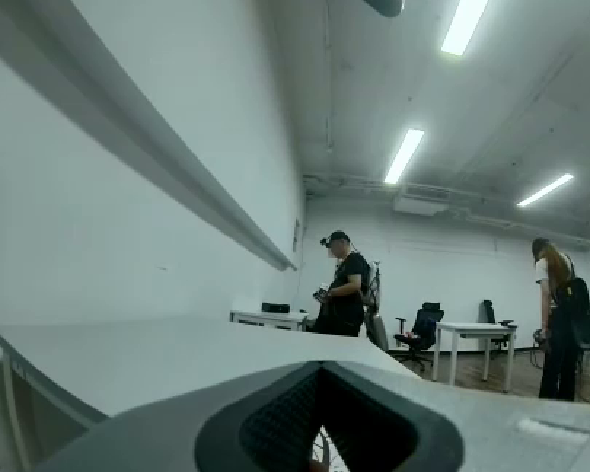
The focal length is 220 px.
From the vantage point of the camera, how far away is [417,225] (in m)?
3.895

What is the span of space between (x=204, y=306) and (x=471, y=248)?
4722mm

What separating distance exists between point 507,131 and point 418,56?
72.73 inches

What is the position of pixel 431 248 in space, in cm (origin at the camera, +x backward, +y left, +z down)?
(-374.5, -261.1, 21.1)

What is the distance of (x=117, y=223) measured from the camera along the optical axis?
68.8 cm

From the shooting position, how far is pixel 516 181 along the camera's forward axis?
10.080 ft

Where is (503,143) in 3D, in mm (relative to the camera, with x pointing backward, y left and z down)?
(-2425, -3130, -1499)

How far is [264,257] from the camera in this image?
2.450 meters

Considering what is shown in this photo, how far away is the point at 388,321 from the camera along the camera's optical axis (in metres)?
3.499

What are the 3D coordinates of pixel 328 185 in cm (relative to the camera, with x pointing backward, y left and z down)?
(-419.9, -64.0, -98.2)

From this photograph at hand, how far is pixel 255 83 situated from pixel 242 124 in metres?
0.418

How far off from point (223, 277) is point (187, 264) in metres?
0.436

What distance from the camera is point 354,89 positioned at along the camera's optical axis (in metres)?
2.368

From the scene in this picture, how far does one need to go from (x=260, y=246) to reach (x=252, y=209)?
2.269 feet

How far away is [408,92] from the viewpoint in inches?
87.38

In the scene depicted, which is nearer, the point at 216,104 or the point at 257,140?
the point at 216,104

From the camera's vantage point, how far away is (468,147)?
9.057 feet

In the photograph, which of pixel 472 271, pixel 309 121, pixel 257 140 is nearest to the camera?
pixel 257 140

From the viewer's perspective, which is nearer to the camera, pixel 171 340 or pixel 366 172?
pixel 171 340

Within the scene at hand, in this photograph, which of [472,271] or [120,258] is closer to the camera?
[120,258]

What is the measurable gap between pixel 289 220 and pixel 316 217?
1.280 meters

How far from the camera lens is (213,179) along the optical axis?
114.6 cm

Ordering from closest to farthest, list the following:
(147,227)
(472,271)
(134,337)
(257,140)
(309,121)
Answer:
(134,337), (147,227), (257,140), (309,121), (472,271)
